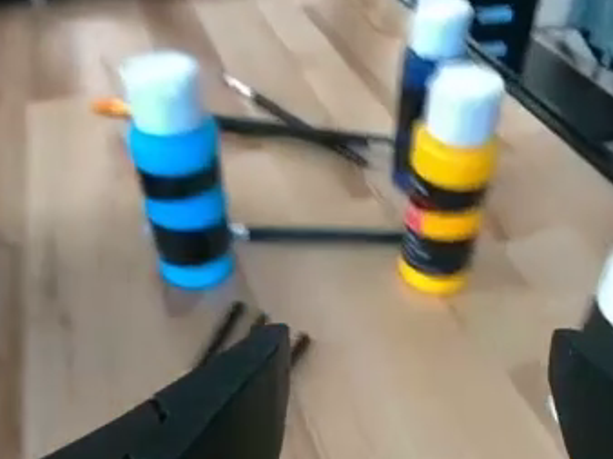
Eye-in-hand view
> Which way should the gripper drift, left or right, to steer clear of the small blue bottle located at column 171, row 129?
Right
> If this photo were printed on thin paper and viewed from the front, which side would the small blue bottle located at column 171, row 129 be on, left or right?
Left
